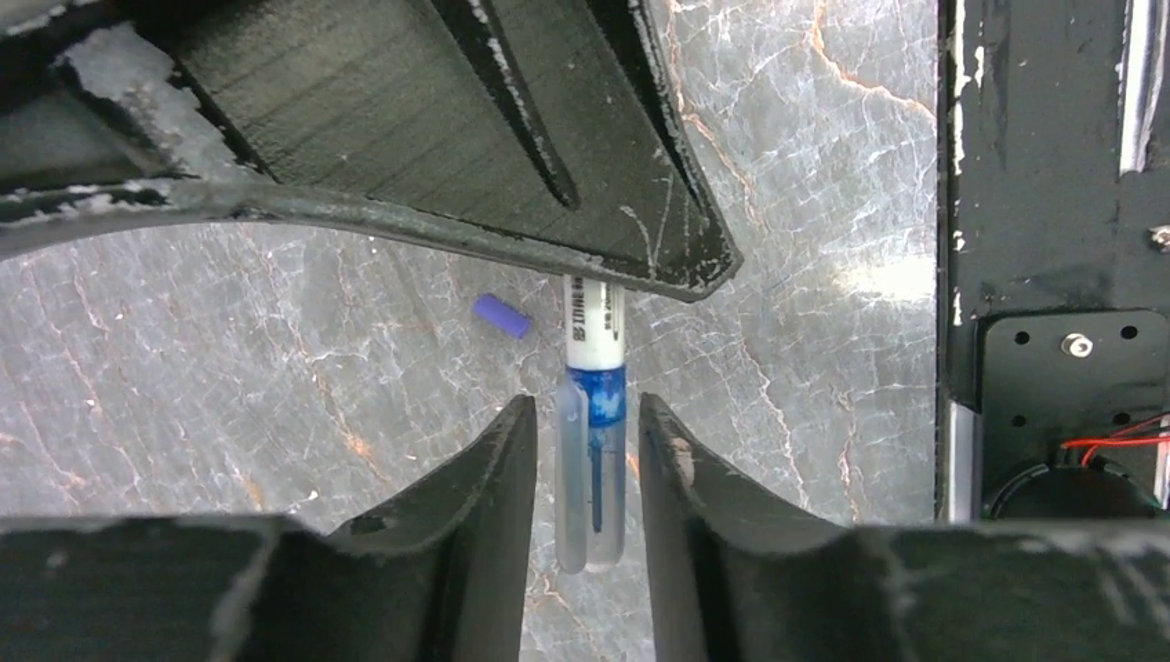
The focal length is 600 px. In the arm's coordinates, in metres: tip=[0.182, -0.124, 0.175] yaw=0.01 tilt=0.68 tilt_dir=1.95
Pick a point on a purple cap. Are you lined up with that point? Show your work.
Purple cap: pixel (493, 311)
Where the gripper would land if lowered straight down: (680, 289)
Error right in the image ≈ -0.099 m
Error up in the image ≈ -0.015 m
Image right, in the arm's axes = (cos(yaw), sin(yaw)) = (cos(0.01), sin(0.01)) = (1.000, 0.010)
Image up, in the arm's axes = (-sin(yaw), cos(yaw)) = (-0.010, 1.000)
Move = error right · image right + error up · image up = -0.099 · (1.000, 0.010) + (-0.015) · (-0.010, 1.000) = (-0.099, -0.016) m
Goal = tip + move = (0.182, -0.124) + (-0.099, -0.016) = (0.083, -0.140) m
Length of the move = √((-0.099)² + (-0.016)²) = 0.100 m
Lined up (within 0.02 m)? 0.100 ≥ 0.02, so no
